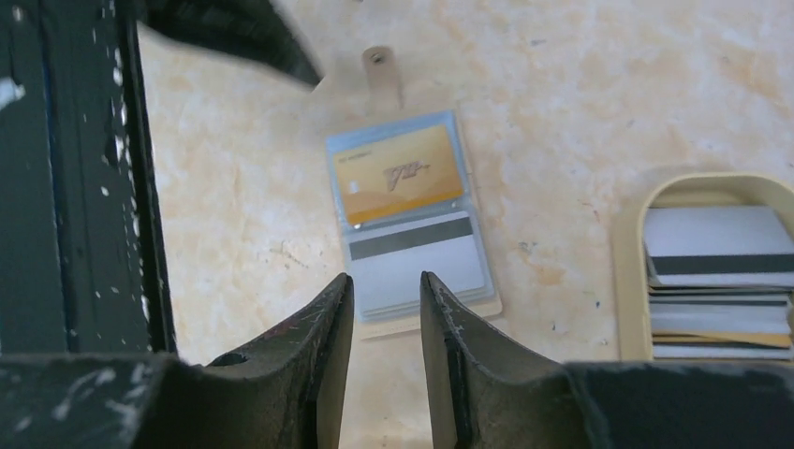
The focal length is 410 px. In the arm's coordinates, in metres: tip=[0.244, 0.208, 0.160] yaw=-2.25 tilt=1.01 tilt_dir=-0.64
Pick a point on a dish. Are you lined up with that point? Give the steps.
Dish: at (627, 270)
Spot straight below the gripper: (402, 283)
Error right in the picture ≈ 0.144 m
Error up in the picture ≈ 0.007 m
Picture right, in the arm's axes = (cos(yaw), sin(yaw)) = (cos(-2.25), sin(-2.25)) = (-0.628, -0.778)
Picture up, in the arm's axes = (-sin(yaw), cos(yaw)) = (0.778, -0.628)
Move = error right × picture right + error up × picture up = 0.144 × (-0.628, -0.778) + 0.007 × (0.778, -0.628) = (-0.085, -0.116) m
New position = tip + move = (0.244, 0.208) + (-0.085, -0.116) = (0.159, 0.092) m
Length of the move = √((-0.085)² + (-0.116)²) = 0.144 m
Lined up (within 0.02 m)? 0.144 ≥ 0.02, so no
